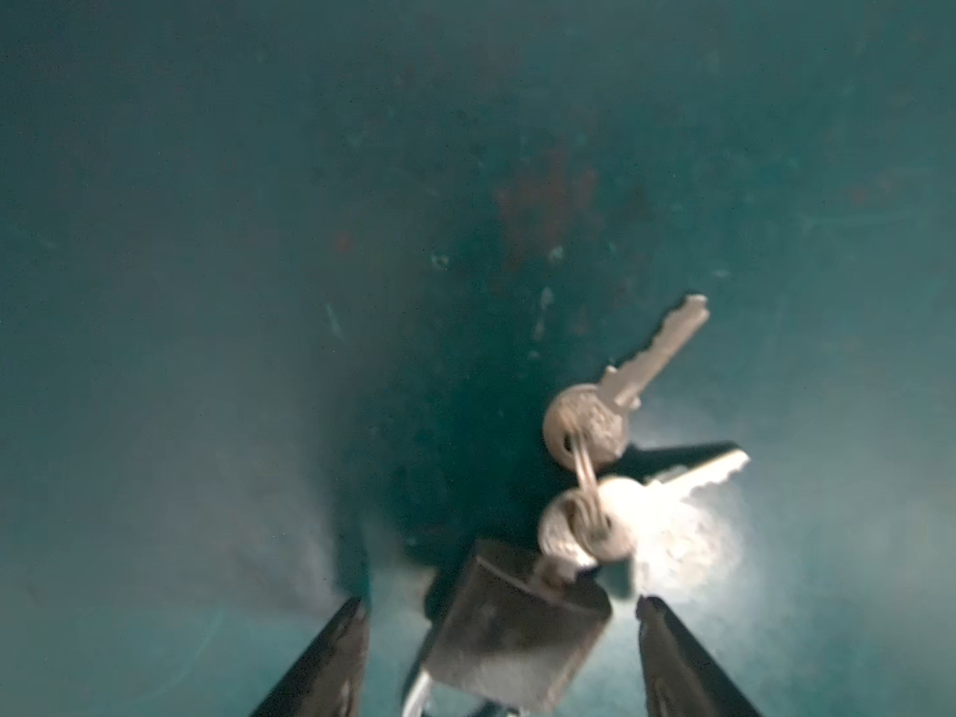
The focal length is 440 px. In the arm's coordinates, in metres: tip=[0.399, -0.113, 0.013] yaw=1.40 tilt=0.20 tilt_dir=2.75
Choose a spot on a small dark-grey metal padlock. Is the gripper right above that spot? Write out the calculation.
Small dark-grey metal padlock: pixel (516, 642)
Where the gripper would land: (496, 631)
Error right in the image: about 0.004 m
Error up in the image: about 0.001 m
Image right, in the arm's axes = (cos(yaw), sin(yaw)) = (cos(1.40), sin(1.40)) = (0.170, 0.985)
Image up, in the arm's axes = (-sin(yaw), cos(yaw)) = (-0.985, 0.170)
Move = error right * image right + error up * image up = 0.004 * (0.170, 0.985) + 0.001 * (-0.985, 0.170) = (0.000, 0.004) m
New position = tip + move = (0.399, -0.113) + (0.000, 0.004) = (0.399, -0.109) m
Distance to move = sqrt(0.000^2 + 0.004^2) = 0.004 m
Lined up (within 0.02 m)? 0.004 < 0.02, so yes
